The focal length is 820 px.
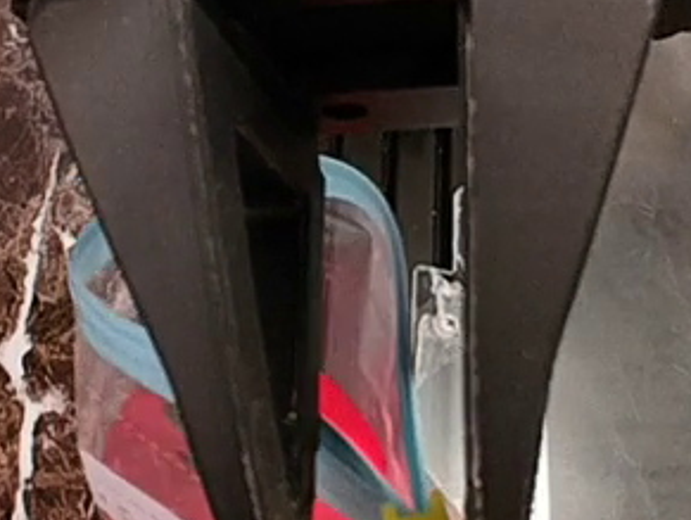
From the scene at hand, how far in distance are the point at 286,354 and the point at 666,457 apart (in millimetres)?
334

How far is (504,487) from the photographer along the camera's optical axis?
0.083 m

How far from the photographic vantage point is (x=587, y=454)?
1.201ft

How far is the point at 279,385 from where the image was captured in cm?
9.5

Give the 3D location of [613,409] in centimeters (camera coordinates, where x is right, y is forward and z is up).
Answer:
(13.1, 38.3, -7.5)

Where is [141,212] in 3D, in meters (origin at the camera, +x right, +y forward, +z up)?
(-0.021, 0.084, 0.005)

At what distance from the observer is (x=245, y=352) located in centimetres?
8.8

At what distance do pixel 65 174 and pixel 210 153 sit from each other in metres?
0.304

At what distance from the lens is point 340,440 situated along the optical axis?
11.5cm

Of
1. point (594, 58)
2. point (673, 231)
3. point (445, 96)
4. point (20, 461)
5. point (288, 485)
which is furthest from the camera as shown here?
point (673, 231)

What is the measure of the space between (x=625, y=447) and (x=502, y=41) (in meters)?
0.342

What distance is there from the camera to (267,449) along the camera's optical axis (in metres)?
0.090

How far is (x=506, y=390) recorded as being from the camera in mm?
81

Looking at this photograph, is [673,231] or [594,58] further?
[673,231]

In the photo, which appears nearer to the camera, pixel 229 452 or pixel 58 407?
pixel 229 452

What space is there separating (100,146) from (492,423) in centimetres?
5.0

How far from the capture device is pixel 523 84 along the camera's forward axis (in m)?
0.075

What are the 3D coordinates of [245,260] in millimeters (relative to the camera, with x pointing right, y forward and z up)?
(-11, 89, 0)

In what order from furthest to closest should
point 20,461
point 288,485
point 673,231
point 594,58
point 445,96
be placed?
point 673,231 → point 20,461 → point 445,96 → point 288,485 → point 594,58

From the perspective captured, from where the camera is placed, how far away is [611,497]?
0.358 meters

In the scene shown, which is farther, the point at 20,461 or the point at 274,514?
the point at 20,461

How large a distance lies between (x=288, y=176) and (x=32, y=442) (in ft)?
0.797
